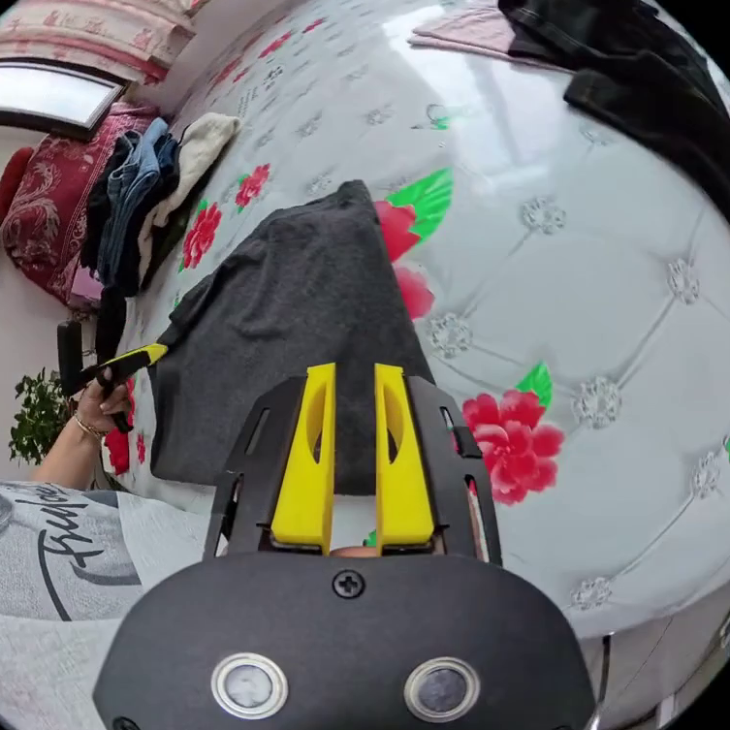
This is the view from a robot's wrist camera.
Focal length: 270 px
what is distance of the surface at (481, 206) to the camera
I need it in cm. Roughly is fine. Number only.
18
How far is it from the surface at (432, 146) over to the surface at (246, 149)? I need it in cm. Roughly is fine. Number only.
39
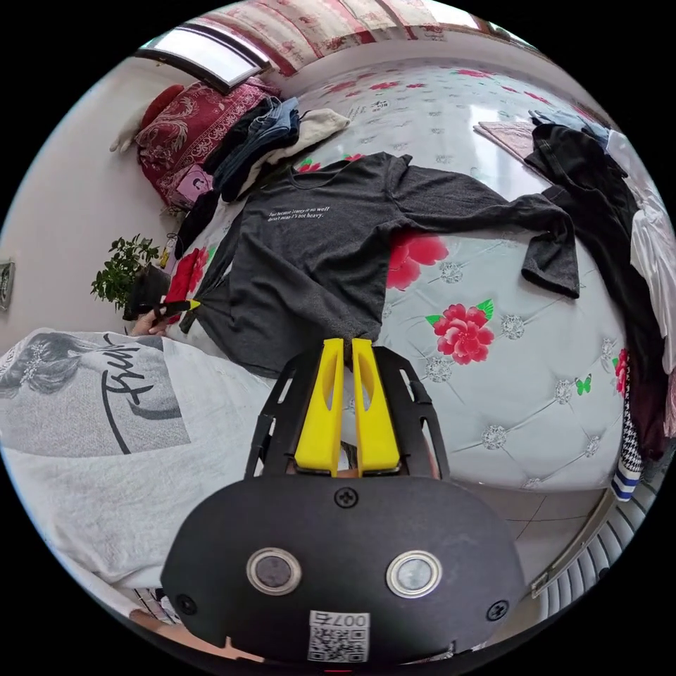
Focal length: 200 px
what is distance of the surface at (246, 261) to the camera
I need it in cm. Roughly is fine. Number only.
46
How far is it from the surface at (436, 248) over to the surface at (323, 248)? I need it in cm. Roughly is fine. Number only.
20
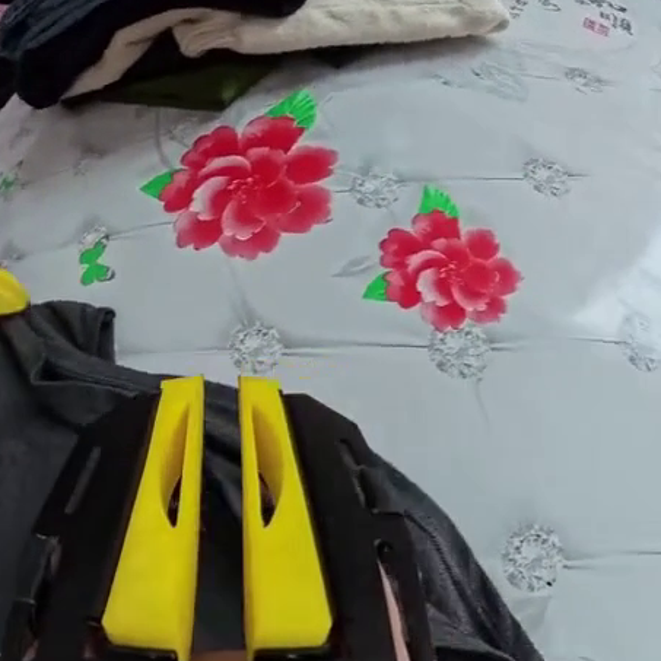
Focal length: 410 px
what is distance of the surface at (470, 326) to the camera
I need it in cm. Roughly is fine. Number only.
23
How far is it from the surface at (279, 159) over to the surface at (470, 326)? I need it in cm. Roughly is fine. Number only.
18
